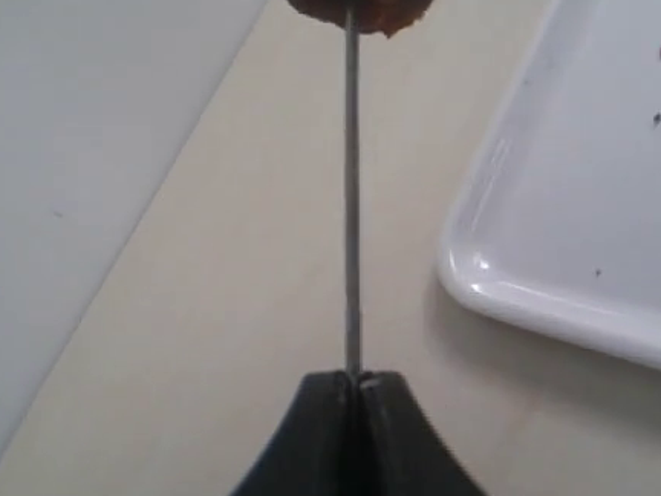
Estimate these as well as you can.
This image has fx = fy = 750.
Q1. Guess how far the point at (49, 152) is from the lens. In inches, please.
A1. The point at (49, 152) sits about 15.8 inches away.

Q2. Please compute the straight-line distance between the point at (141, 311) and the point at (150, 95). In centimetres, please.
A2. The distance is about 12.9 centimetres.

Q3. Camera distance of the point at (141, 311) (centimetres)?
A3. Around 39.8 centimetres.

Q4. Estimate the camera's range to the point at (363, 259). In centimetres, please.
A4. About 31.7 centimetres.

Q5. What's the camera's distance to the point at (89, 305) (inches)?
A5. I'd say 17.0 inches.

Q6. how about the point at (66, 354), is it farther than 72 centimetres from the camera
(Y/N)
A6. N

